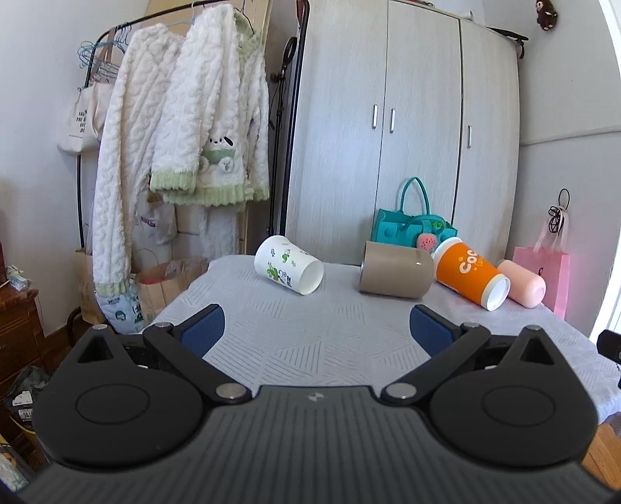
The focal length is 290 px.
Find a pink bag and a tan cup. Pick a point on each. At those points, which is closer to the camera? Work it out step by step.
Pink bag: at (550, 263), depth ≈ 77.3 cm
Tan cup: at (399, 271), depth ≈ 39.1 cm
Compare the depths: 39.1 < 77.3
Answer: tan cup
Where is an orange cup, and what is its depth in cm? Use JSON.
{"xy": [462, 270], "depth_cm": 42.3}
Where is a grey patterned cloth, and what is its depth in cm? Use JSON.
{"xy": [335, 336], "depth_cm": 29.4}
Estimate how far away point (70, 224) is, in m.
0.983
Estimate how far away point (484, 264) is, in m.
0.404
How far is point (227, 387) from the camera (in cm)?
6.1
